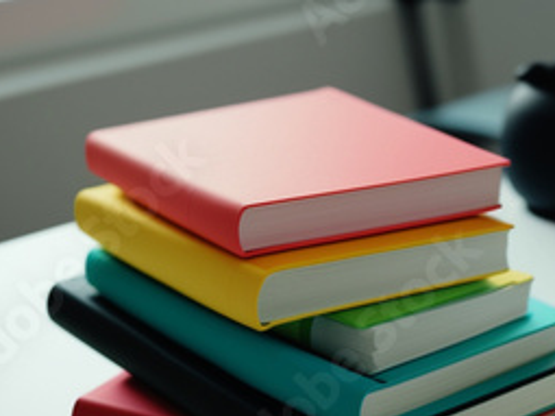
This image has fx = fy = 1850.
Work out how far the teal book at (329, 375) is from the yellow book at (292, 268).
Answer:
41mm.
